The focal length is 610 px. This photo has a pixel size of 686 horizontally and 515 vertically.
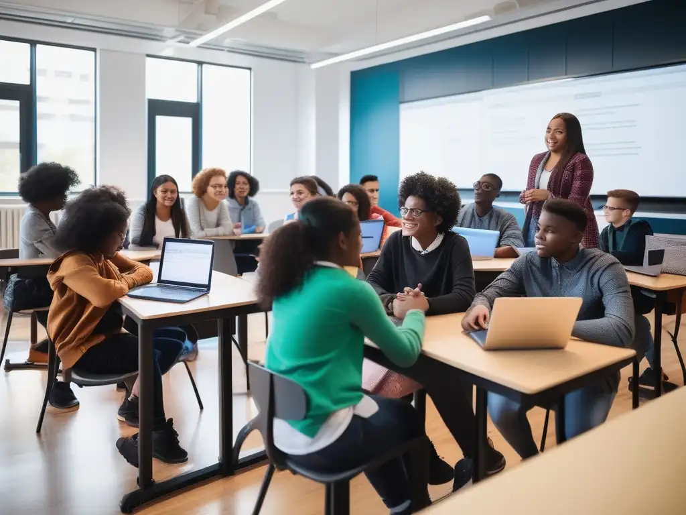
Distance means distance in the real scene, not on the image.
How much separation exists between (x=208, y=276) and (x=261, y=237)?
2.37m

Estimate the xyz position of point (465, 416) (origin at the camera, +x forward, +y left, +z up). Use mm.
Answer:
(2010, -406, -523)

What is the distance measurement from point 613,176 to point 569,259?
4346mm

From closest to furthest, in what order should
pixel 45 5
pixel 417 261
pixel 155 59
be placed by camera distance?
pixel 417 261 → pixel 45 5 → pixel 155 59

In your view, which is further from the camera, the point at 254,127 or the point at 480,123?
the point at 254,127

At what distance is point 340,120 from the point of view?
9117mm

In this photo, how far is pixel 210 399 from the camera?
3.37 m

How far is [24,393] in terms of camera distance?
344 cm

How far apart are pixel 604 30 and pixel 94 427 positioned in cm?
574

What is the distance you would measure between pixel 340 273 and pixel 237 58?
7.68 meters

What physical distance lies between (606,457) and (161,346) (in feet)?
7.18

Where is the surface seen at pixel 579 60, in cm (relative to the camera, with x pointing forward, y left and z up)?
(623, -242, 201)

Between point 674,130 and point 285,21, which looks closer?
point 674,130

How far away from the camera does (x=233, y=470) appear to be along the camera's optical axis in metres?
2.49

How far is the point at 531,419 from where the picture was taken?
3.02m

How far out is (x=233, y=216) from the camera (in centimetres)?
602

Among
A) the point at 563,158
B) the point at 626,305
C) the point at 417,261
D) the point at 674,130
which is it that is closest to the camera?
the point at 626,305

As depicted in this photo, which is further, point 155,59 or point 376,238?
point 155,59

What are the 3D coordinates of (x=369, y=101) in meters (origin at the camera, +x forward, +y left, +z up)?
(8.84, -0.38, 2.26)

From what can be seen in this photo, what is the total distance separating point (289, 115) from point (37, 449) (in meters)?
7.14

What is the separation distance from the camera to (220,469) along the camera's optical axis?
97.7 inches

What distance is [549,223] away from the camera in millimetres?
2156

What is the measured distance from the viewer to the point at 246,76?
29.0ft
